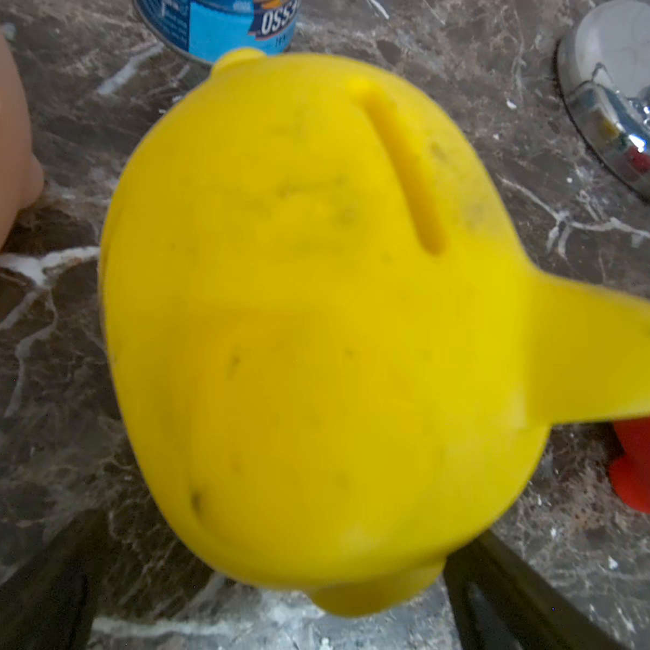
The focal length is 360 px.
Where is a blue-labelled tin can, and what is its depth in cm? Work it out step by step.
Location: (205, 28)
Edge pixels: (155, 31), (293, 31)
Apparent span = 293 − 155 = 138 px
Real span ≈ 6.6 cm
Distance = focal length × real span ÷ apparent span = 360 × 6.6 ÷ 138 = 17.2 cm
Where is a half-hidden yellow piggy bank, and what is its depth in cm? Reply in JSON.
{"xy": [302, 272], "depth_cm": 5.7}
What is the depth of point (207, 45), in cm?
16.7
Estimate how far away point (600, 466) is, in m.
0.177
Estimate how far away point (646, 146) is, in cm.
22.5
